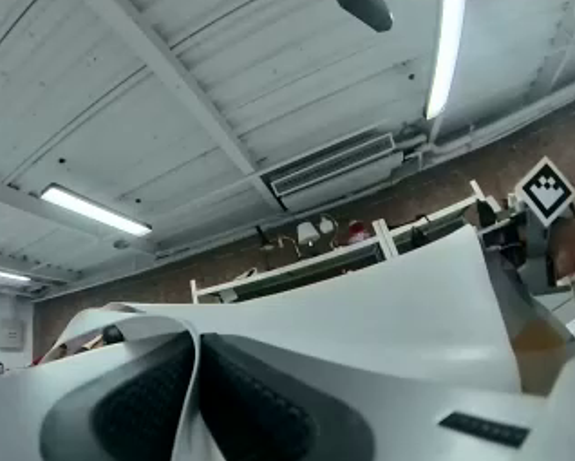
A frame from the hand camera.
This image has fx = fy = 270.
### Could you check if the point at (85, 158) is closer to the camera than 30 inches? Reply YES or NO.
NO

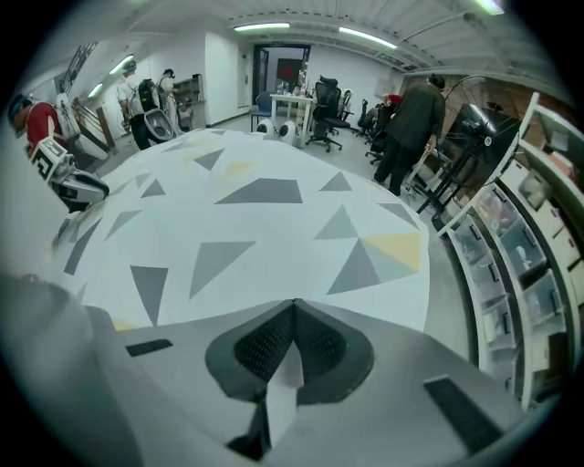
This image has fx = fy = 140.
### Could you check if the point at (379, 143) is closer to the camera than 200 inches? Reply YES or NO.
YES

